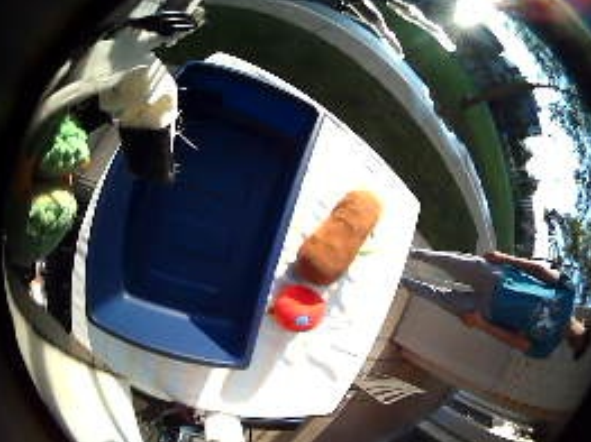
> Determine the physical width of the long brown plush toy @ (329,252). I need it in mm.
73
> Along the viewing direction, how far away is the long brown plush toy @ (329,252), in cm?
25.4
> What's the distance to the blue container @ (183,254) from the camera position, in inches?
8.9
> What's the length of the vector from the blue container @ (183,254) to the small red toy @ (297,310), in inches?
7.8
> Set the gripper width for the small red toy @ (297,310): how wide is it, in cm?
8.0
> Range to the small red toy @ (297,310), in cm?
24.4
